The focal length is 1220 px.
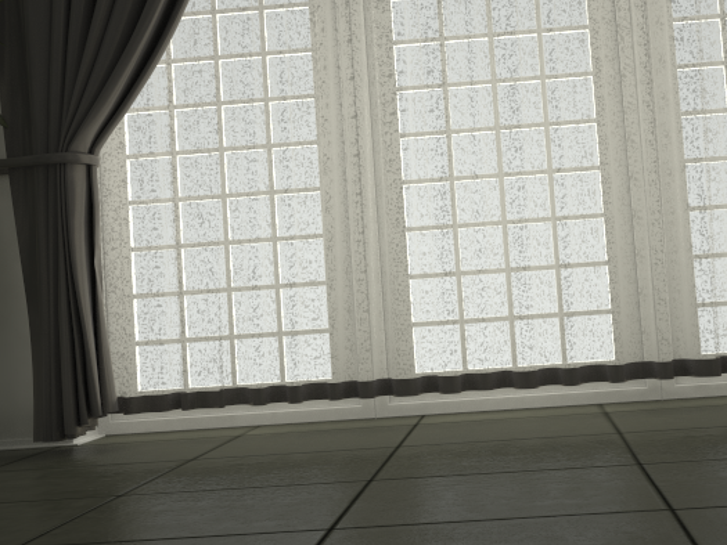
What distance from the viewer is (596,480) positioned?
2.57 m

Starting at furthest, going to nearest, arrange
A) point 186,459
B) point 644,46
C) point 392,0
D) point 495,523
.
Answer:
point 392,0 → point 644,46 → point 186,459 → point 495,523

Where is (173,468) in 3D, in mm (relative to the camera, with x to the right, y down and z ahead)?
(-507, 524, 3358)

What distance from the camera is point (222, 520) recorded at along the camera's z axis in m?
2.45

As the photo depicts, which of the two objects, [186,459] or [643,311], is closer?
[186,459]

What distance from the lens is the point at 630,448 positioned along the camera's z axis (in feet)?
9.93

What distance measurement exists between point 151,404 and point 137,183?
29.1 inches

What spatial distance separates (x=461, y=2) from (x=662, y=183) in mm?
898

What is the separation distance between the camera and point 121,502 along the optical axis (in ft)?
9.17

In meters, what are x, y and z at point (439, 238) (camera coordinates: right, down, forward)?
(0.25, -0.11, 3.97)

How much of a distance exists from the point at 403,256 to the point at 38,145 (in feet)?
4.03

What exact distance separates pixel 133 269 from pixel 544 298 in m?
1.37

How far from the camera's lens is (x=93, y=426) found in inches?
161

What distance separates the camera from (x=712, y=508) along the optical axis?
216 cm

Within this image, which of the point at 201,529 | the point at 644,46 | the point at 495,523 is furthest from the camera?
the point at 644,46

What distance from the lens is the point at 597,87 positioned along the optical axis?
154 inches

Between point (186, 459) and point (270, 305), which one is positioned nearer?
point (186, 459)

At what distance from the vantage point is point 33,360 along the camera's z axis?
13.4 ft

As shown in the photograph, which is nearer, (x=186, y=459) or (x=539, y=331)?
(x=186, y=459)

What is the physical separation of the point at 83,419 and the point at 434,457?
1248mm

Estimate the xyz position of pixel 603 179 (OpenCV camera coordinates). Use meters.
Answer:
(0.77, -0.30, 3.90)

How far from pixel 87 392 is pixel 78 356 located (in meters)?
0.16

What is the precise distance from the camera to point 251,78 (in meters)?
4.07
